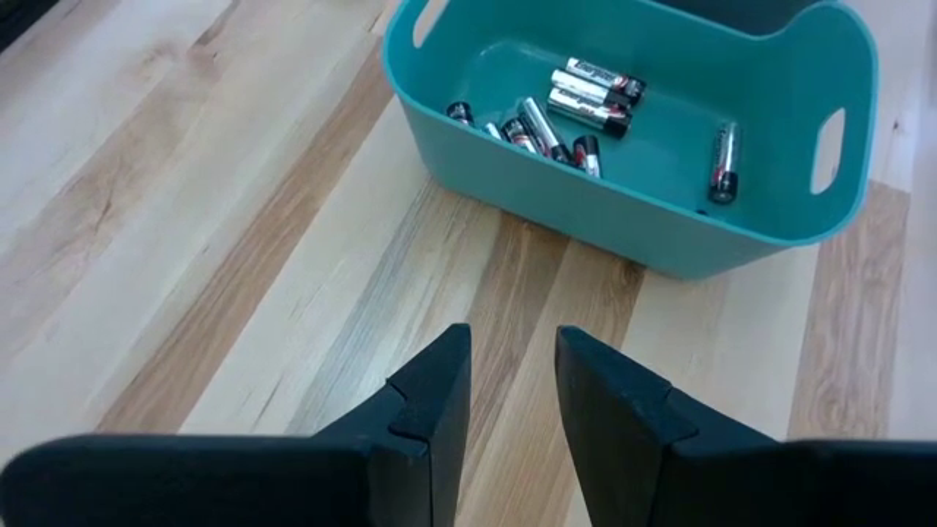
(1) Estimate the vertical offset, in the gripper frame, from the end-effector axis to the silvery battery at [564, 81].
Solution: 6.4 centimeters up
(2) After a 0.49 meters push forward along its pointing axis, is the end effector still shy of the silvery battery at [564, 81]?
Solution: no
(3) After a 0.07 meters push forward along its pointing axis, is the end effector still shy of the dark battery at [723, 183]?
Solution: yes
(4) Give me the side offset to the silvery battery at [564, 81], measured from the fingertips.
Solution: 4.3 centimeters right
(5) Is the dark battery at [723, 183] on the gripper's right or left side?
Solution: right
